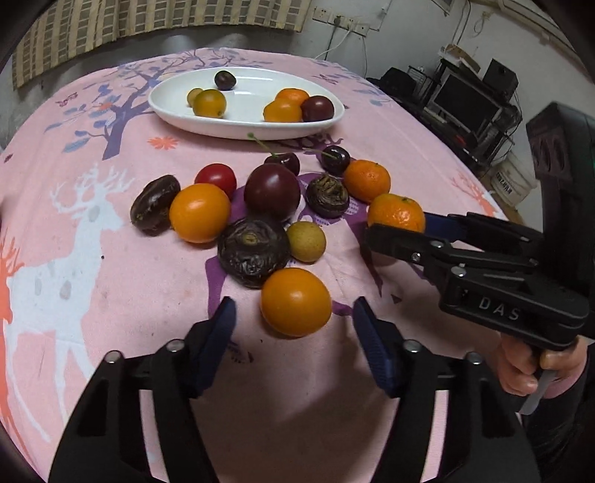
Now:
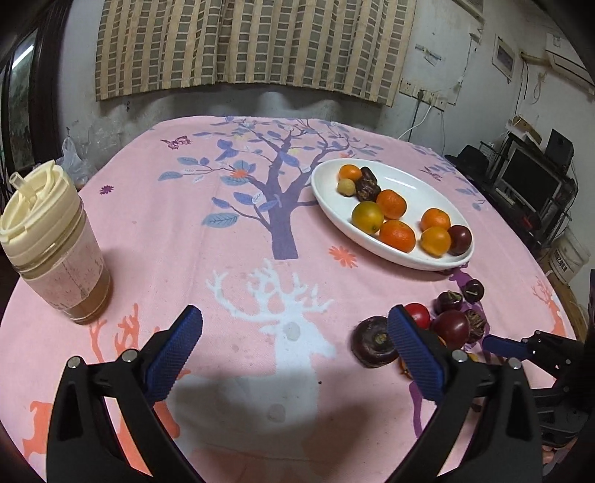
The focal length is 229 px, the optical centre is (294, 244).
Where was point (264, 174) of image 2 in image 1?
[124, 100]
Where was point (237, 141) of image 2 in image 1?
[114, 82]
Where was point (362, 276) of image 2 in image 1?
[176, 155]
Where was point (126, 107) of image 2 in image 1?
[41, 86]
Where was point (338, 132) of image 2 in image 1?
[223, 54]
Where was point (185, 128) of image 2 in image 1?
[79, 86]
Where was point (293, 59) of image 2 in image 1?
[194, 1]
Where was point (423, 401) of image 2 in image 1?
[225, 285]
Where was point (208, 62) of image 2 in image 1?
[109, 22]
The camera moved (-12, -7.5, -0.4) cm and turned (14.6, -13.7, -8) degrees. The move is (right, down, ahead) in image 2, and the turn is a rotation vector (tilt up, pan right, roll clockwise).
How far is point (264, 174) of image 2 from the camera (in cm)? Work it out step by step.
Match in image 1: (124, 100)
Lens distortion: too large to triangulate
Estimated depth ~ 33.5 cm
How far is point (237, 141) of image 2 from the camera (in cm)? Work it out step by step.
Match in image 1: (114, 82)
Lens distortion: too large to triangulate
Estimated depth ~ 41.2 cm
